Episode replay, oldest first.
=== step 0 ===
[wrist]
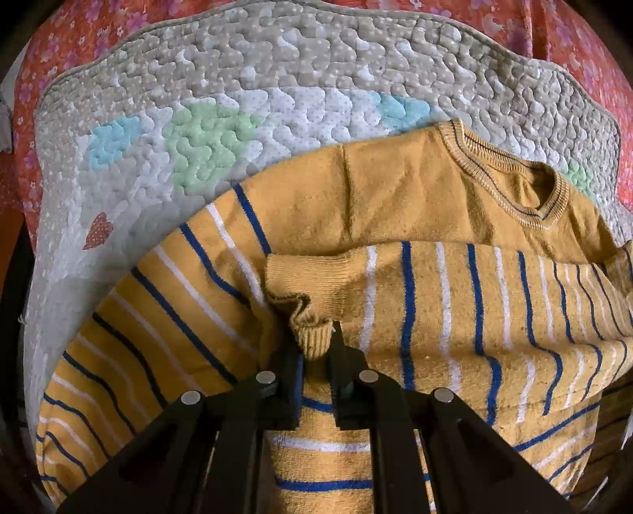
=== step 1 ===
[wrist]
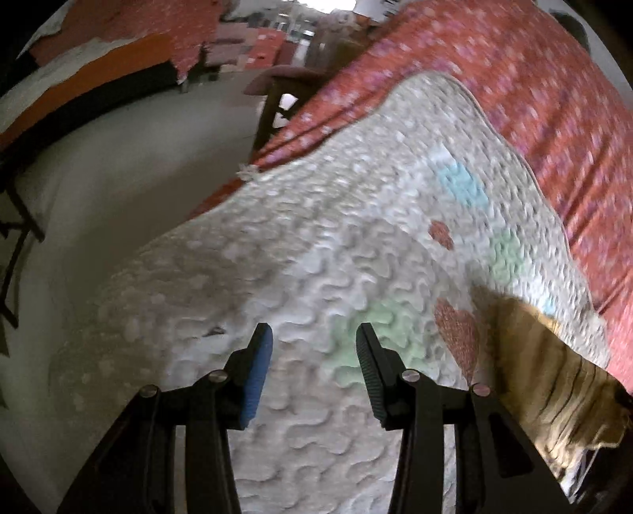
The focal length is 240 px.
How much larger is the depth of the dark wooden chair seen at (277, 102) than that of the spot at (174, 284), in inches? 19.9 inches
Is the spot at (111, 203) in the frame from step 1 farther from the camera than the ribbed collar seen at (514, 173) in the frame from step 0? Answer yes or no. yes
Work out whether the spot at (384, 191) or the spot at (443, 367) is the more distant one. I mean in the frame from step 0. the spot at (384, 191)
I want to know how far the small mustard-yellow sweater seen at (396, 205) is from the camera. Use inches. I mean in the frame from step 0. 5.4 inches
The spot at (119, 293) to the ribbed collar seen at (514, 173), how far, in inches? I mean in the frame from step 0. 12.6 inches
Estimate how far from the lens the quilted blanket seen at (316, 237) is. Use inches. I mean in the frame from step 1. 8.2 inches
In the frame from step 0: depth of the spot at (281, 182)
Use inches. 5.8 inches
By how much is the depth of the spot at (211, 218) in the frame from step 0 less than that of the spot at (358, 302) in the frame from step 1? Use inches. 1.6 inches
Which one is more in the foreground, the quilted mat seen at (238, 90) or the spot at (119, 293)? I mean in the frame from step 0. the spot at (119, 293)
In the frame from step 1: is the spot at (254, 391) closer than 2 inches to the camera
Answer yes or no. no
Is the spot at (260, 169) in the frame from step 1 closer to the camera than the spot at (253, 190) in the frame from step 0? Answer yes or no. no
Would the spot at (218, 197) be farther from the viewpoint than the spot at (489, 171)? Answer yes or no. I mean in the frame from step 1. no
